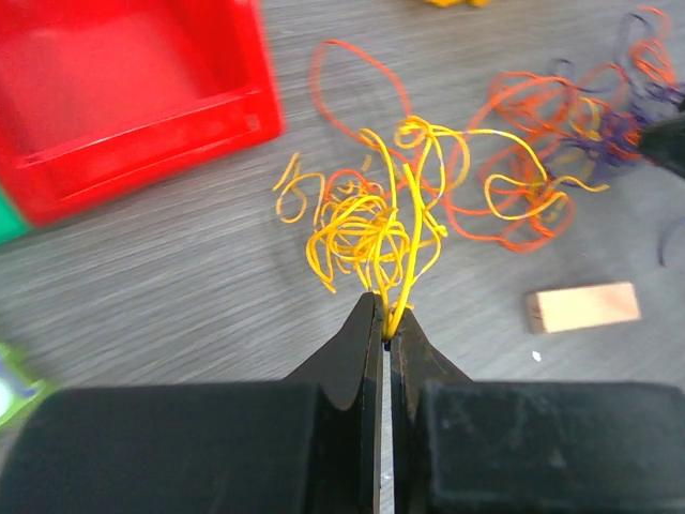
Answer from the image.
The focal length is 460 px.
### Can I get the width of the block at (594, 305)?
about 2.4 centimeters

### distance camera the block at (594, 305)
about 29.0 centimeters

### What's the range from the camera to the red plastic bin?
about 24.3 centimeters

